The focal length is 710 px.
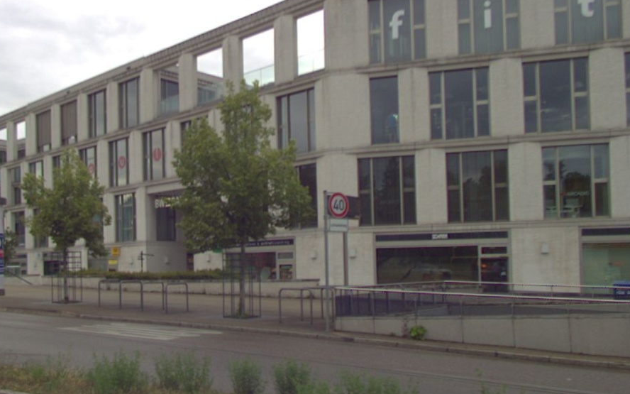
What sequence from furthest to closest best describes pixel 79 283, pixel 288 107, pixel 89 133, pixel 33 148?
pixel 33 148
pixel 89 133
pixel 288 107
pixel 79 283

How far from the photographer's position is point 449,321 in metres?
15.3

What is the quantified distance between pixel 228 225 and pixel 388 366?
880 centimetres

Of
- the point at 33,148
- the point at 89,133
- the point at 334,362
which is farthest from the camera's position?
the point at 33,148

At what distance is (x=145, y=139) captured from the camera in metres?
48.1

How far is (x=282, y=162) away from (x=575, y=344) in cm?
839

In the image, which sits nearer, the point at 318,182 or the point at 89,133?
the point at 318,182

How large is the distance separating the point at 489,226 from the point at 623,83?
27.5 ft

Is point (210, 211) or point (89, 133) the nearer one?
point (210, 211)

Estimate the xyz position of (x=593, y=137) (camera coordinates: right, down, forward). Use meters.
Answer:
(12.37, -2.55, 35.32)

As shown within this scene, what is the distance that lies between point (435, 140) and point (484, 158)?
2689mm

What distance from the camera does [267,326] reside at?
17363mm

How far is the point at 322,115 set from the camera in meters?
37.3

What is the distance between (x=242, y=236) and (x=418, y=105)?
1852 cm

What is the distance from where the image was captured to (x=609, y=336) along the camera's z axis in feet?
45.1

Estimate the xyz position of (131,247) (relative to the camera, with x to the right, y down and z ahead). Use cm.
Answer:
(-1267, 336, 4772)

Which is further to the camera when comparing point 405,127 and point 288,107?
point 288,107

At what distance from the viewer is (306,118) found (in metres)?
38.4

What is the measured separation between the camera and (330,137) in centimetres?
3695

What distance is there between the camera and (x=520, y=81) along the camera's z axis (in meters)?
36.0

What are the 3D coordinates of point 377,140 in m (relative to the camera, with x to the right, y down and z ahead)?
(2.99, -2.74, 37.03)

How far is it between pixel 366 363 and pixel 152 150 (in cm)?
3729

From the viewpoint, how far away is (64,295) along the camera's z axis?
2863cm
